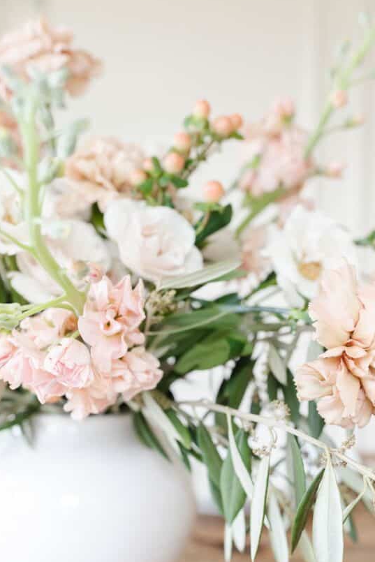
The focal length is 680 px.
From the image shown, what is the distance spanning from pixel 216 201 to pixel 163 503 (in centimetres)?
28

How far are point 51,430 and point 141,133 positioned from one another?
1420mm

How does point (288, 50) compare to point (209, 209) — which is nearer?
point (209, 209)

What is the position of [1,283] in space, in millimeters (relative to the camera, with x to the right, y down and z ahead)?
(-172, 2, 631)

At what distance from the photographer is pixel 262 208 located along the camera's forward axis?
2.48 feet

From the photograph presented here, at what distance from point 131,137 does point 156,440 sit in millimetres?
1438

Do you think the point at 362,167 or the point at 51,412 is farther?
the point at 362,167

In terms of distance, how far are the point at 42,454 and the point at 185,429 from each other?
0.49 feet

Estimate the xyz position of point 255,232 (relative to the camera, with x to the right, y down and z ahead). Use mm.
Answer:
(72, -50, 714)

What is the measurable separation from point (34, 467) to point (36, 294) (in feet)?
0.58

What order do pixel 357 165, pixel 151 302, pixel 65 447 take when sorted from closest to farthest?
pixel 151 302 < pixel 65 447 < pixel 357 165

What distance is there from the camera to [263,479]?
448 millimetres

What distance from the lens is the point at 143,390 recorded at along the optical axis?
55 cm

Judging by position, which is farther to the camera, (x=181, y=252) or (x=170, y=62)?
(x=170, y=62)

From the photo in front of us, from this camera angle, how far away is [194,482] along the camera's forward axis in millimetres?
1060

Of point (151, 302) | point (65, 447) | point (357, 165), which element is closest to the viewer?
point (151, 302)

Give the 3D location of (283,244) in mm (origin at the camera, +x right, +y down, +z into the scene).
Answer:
(80, -30, 567)

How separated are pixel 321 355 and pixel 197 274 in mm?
140

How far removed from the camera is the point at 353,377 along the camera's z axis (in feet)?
1.40

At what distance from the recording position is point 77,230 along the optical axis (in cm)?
55

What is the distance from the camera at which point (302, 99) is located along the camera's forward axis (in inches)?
74.9

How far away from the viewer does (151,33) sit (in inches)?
75.3

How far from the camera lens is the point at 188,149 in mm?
608
